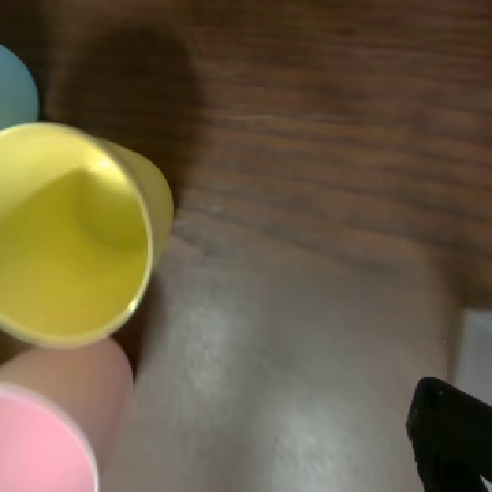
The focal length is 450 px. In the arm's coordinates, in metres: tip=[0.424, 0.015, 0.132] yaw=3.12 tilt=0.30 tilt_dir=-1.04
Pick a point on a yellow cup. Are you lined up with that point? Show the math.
Yellow cup: pixel (62, 198)
Spot straight below the gripper: (229, 259)
Offset right in the image: about -0.081 m
Offset up in the image: about 0.031 m
Image right, in the arm's axes = (cos(yaw), sin(yaw)) = (cos(3.12), sin(3.12)) = (-1.000, 0.022)
Image up, in the arm's axes = (-sin(yaw), cos(yaw)) = (-0.022, -1.000)
Move = offset right * image right + offset up * image up = -0.081 * (-1.000, 0.022) + 0.031 * (-0.022, -1.000) = (0.080, -0.033) m
Goal = tip + move = (0.424, 0.015) + (0.080, -0.033) = (0.504, -0.018) m
Length of the move = sqrt(0.080^2 + (-0.033)^2) = 0.087 m
Lined up (within 0.02 m)? 0.087 >= 0.02, so no
